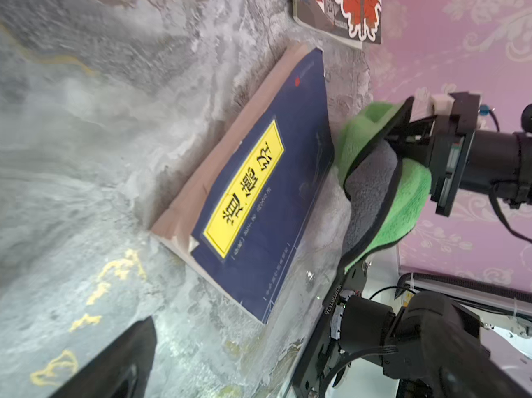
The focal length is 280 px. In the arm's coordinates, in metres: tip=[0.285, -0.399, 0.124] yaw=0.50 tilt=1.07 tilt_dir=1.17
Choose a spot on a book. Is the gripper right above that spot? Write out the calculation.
Book: pixel (233, 222)
Where the gripper would land: (136, 282)
Offset right in the picture ≈ 0.052 m
Offset up in the picture ≈ 0.030 m
Picture right, in the arm's axes = (cos(yaw), sin(yaw)) = (cos(0.50), sin(0.50)) = (0.878, 0.479)
Picture up, in the arm's axes = (-sin(yaw), cos(yaw)) = (-0.479, 0.878)
Move = offset right × picture right + offset up × picture up = 0.052 × (0.878, 0.479) + 0.030 × (-0.479, 0.878) = (0.031, 0.051) m
Goal = tip + move = (0.285, -0.399) + (0.031, 0.051) = (0.316, -0.348) m
Distance to move = √(0.031² + 0.051²) = 0.060 m
Lined up (within 0.02 m)? 0.060 ≥ 0.02, so no
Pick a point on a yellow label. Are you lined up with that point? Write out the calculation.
Yellow label: pixel (241, 194)
Where the gripper would land: (136, 282)
Offset right in the picture ≈ 0.056 m
Offset up in the picture ≈ 0.047 m
Picture right, in the arm's axes = (cos(yaw), sin(yaw)) = (cos(0.50), sin(0.50)) = (0.878, 0.479)
Picture up, in the arm's axes = (-sin(yaw), cos(yaw)) = (-0.479, 0.878)
Move = offset right × picture right + offset up × picture up = 0.056 × (0.878, 0.479) + 0.047 × (-0.479, 0.878) = (0.027, 0.068) m
Goal = tip + move = (0.285, -0.399) + (0.027, 0.068) = (0.312, -0.331) m
Distance to move = √(0.027² + 0.068²) = 0.073 m
Lined up (within 0.02 m)? 0.073 ≥ 0.02, so no
